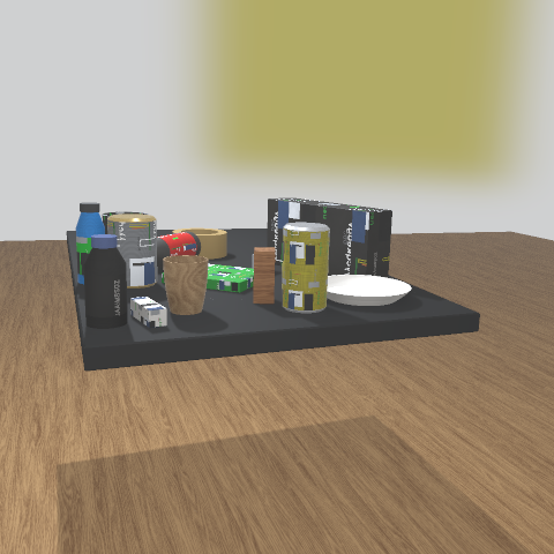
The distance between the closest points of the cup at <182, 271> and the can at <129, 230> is 12.3 cm.
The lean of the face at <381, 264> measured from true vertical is 0 degrees.
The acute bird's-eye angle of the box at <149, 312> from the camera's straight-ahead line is 32 degrees.
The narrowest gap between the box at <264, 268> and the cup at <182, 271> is 7.2 cm.
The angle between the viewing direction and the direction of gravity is 78 degrees.
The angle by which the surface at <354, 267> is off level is 90 degrees.
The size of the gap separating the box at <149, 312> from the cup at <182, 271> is 2.4 cm.
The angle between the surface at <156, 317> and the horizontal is 90 degrees.
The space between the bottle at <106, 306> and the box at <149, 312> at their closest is 1.3 cm.
